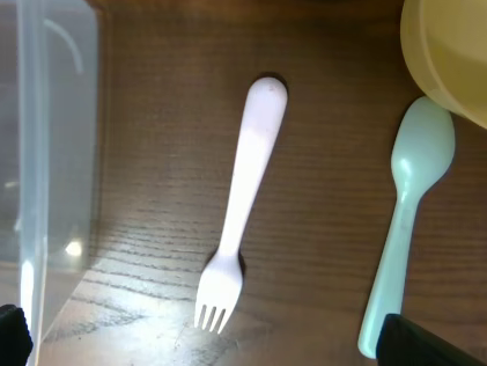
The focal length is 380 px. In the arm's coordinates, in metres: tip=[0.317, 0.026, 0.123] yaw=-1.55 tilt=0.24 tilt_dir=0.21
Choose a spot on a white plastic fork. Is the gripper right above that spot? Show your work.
White plastic fork: pixel (220, 284)
Going straight down, the gripper lands at: (209, 219)
Error right in the picture ~ 0.007 m
Error up in the picture ~ -0.039 m
Picture right, in the arm's axes = (cos(yaw), sin(yaw)) = (cos(-1.55), sin(-1.55)) = (0.021, -1.000)
Picture up, in the arm's axes = (-sin(yaw), cos(yaw)) = (1.000, 0.021)
Move = error right * picture right + error up * picture up = 0.007 * (0.021, -1.000) + (-0.039) * (1.000, 0.021) = (-0.039, -0.008) m
Target = tip + move = (0.317, 0.026) + (-0.039, -0.008) = (0.278, 0.018) m
Length of the move = sqrt((-0.039)**2 + (-0.008)**2) = 0.040 m
Lined up (within 0.02 m)? 0.040 >= 0.02, so no
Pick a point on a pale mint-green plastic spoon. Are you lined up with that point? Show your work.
Pale mint-green plastic spoon: pixel (423, 151)
Going straight down, the gripper lands at: (209, 219)
Error right in the picture ~ 0.116 m
Error up in the picture ~ 0.043 m
Picture right, in the arm's axes = (cos(yaw), sin(yaw)) = (cos(-1.55), sin(-1.55)) = (0.021, -1.000)
Picture up, in the arm's axes = (-sin(yaw), cos(yaw)) = (1.000, 0.021)
Move = error right * picture right + error up * picture up = 0.116 * (0.021, -1.000) + 0.043 * (1.000, 0.021) = (0.045, -0.115) m
Target = tip + move = (0.317, 0.026) + (0.045, -0.115) = (0.362, -0.089) m
Length of the move = sqrt(0.045**2 + (-0.115)**2) = 0.123 m
Lined up (within 0.02 m)? 0.123 >= 0.02, so no
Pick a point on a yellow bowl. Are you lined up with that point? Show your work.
Yellow bowl: pixel (485, 43)
Going straight down, the gripper lands at: (209, 219)
Error right in the picture ~ 0.144 m
Error up in the picture ~ 0.099 m
Picture right, in the arm's axes = (cos(yaw), sin(yaw)) = (cos(-1.55), sin(-1.55)) = (0.021, -1.000)
Picture up, in the arm's axes = (-sin(yaw), cos(yaw)) = (1.000, 0.021)
Move = error right * picture right + error up * picture up = 0.144 * (0.021, -1.000) + 0.099 * (1.000, 0.021) = (0.102, -0.142) m
Target = tip + move = (0.317, 0.026) + (0.102, -0.142) = (0.419, -0.116) m
Length of the move = sqrt(0.102**2 + (-0.142)**2) = 0.175 m
Lined up (within 0.02 m)? 0.175 >= 0.02, so no
